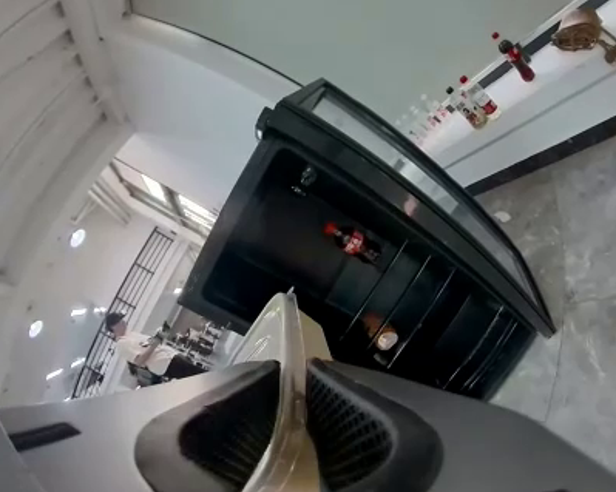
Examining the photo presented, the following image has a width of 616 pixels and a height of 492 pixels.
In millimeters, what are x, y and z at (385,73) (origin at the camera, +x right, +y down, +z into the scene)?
(492, -1060, 1218)

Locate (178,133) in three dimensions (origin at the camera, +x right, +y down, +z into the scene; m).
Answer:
(-1.357, -1.200, 2.104)

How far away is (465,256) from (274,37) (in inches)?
66.24

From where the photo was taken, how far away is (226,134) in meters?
1.893

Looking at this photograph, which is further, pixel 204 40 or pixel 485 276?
pixel 204 40

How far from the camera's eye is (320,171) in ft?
1.433

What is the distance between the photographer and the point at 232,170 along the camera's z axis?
7.864 ft

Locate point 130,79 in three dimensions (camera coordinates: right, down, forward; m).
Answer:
(-1.630, -1.571, 1.540)

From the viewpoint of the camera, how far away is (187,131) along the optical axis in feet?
6.657

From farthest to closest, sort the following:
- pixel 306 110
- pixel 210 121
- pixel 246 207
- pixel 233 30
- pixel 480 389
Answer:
pixel 210 121 > pixel 233 30 > pixel 480 389 > pixel 246 207 > pixel 306 110

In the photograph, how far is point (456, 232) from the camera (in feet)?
1.501

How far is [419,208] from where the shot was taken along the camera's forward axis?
43.7 cm

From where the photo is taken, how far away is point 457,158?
125.0cm

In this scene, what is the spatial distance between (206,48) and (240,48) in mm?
255

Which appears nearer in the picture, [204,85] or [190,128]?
[204,85]

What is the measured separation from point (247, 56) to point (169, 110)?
983 mm

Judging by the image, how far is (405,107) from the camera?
136.2 centimetres

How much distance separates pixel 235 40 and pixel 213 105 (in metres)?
0.523

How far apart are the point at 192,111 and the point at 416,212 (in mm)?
2114

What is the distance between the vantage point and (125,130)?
2.183 m

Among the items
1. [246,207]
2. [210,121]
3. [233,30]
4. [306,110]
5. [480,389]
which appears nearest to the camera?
[306,110]

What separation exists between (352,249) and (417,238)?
173mm

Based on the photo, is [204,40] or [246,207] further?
[204,40]
